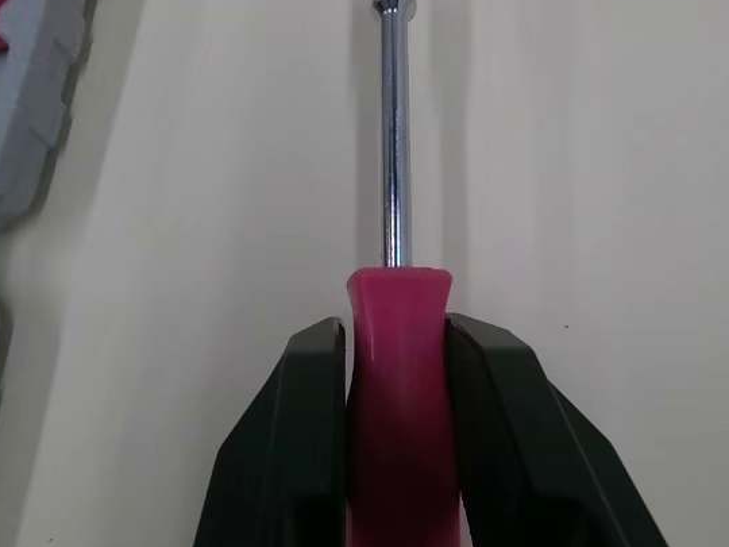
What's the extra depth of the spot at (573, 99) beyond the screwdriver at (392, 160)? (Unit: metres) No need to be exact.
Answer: Around 0.02m.
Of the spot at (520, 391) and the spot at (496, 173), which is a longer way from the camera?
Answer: The spot at (496, 173).
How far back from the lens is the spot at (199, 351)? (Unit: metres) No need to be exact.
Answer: Around 0.12m.
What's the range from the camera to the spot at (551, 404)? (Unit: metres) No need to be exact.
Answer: Around 0.07m.
